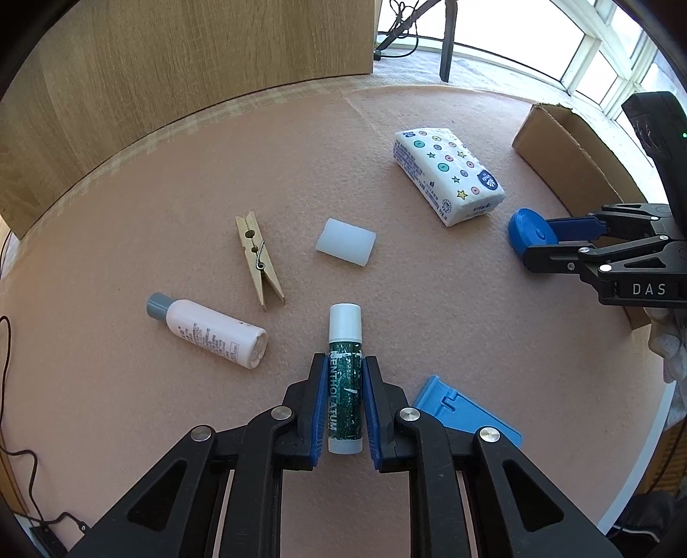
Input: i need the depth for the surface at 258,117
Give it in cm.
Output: 20.0
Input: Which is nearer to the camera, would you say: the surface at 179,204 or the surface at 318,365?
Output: surface at 318,365
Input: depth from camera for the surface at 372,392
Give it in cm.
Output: 9.5
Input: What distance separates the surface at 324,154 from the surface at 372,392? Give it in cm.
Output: 16.9
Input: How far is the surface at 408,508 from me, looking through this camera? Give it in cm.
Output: 10.2
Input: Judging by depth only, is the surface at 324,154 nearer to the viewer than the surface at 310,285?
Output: No
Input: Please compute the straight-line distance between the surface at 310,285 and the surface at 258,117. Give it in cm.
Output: 18.3
